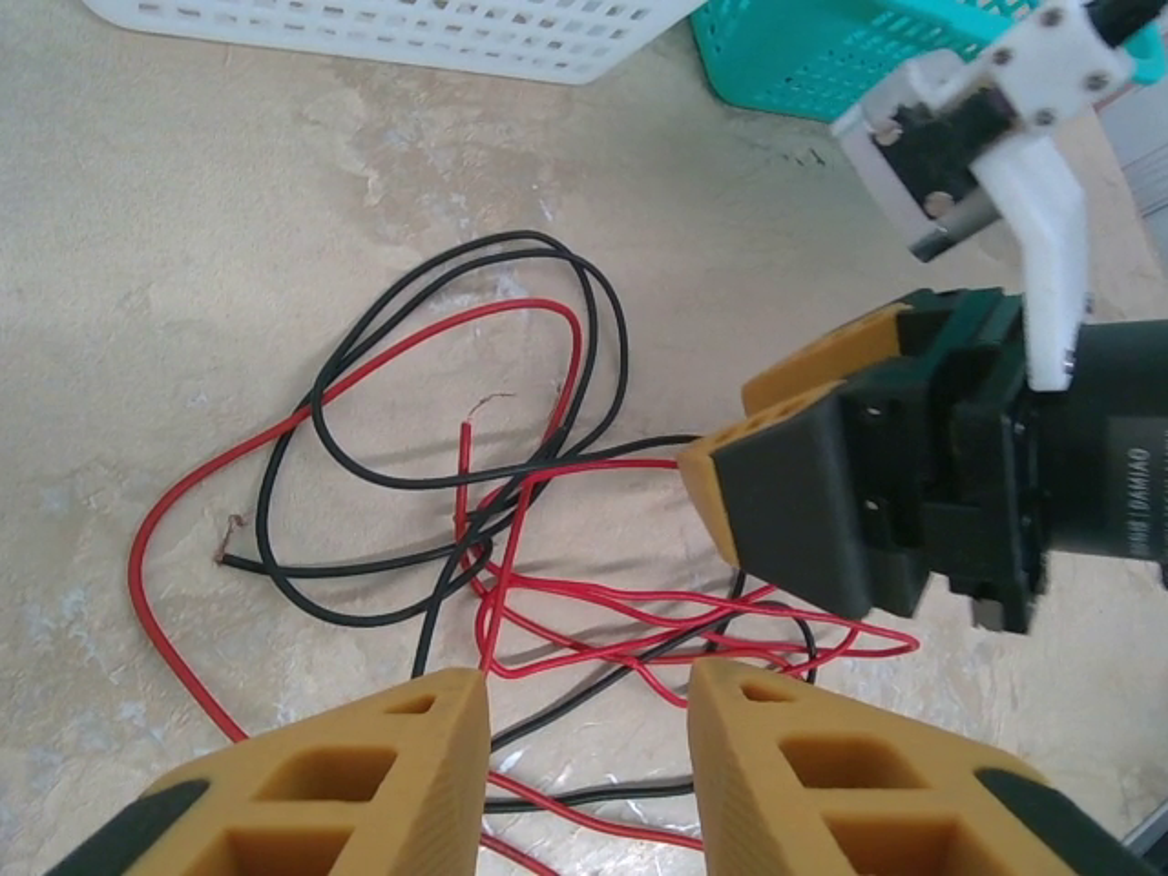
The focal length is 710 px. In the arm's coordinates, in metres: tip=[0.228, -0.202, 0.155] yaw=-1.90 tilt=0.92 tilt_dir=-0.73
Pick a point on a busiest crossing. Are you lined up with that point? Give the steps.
Busiest crossing: at (479, 548)
Going straight down, the gripper lands at: (362, 698)
Offset right in the picture ≈ 0.031 m
Offset up in the picture ≈ 0.048 m
Picture right, in the arm's axes = (cos(yaw), sin(yaw)) = (cos(-1.90), sin(-1.90)) = (-0.323, -0.946)
Picture up, in the arm's axes = (-sin(yaw), cos(yaw)) = (0.946, -0.323)
Move = offset right × picture right + offset up × picture up = 0.031 × (-0.323, -0.946) + 0.048 × (0.946, -0.323) = (0.035, -0.045) m
Goal = tip + move = (0.228, -0.202) + (0.035, -0.045) = (0.263, -0.247) m
Length of the move = √(0.035² + (-0.045)²) = 0.057 m
Lined up (within 0.02 m)? 0.057 ≥ 0.02, so no
